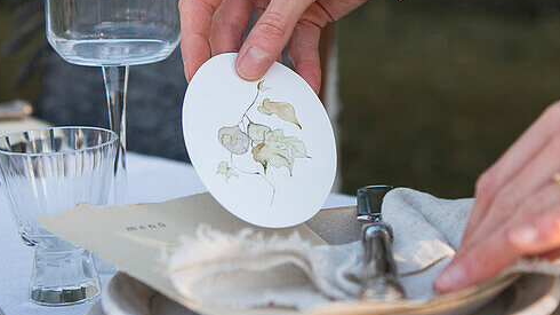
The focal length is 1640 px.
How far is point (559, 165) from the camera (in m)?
0.82
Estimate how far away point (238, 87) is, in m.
1.03
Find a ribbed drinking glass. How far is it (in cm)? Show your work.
Location: (55, 189)
Edge pixels: (53, 130), (61, 302)
Size in pixels = sqrt((61 - 53)^2 + (302 - 130)^2) = 172 px
Physical size: about 10.3 cm
Distance = focal length * physical size / size in pixels = 1640 * 10.3 / 172 = 98.2 cm
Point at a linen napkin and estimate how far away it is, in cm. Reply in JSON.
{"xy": [338, 264], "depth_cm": 85.6}
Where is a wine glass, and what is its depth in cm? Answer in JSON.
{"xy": [113, 9], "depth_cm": 111.7}
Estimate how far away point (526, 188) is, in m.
0.82
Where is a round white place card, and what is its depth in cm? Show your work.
Location: (258, 143)
Edge pixels: (202, 67), (313, 214)
Size in pixels = sqrt((313 - 202)^2 + (214 - 67)^2) = 184 px
Physical size: about 11.3 cm
Distance = focal length * physical size / size in pixels = 1640 * 11.3 / 184 = 100.7 cm
